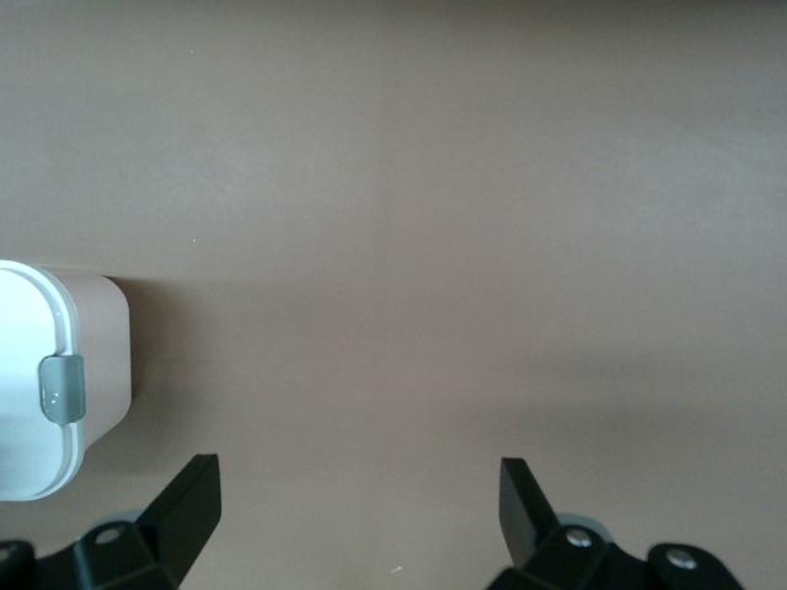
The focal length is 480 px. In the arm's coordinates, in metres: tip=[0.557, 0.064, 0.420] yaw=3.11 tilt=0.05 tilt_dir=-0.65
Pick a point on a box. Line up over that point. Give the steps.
Box: pixel (64, 320)
Going straight down, the gripper lands at: (397, 315)
Offset right in the picture ~ -0.312 m
Offset up in the picture ~ 0.017 m
Picture right, in the arm's axes = (cos(yaw), sin(yaw)) = (cos(3.11), sin(3.11)) = (-1.000, 0.032)
Picture up, in the arm's axes = (-sin(yaw), cos(yaw)) = (-0.032, -1.000)
Move = offset right * picture right + offset up * picture up = -0.312 * (-1.000, 0.032) + 0.017 * (-0.032, -1.000) = (0.311, -0.027) m
Goal = tip + move = (0.557, 0.064) + (0.311, -0.027) = (0.868, 0.037) m
Distance to move = sqrt(0.311**2 + (-0.027)**2) = 0.312 m
Lined up before the move (within 0.02 m)? 0.312 >= 0.02, so no
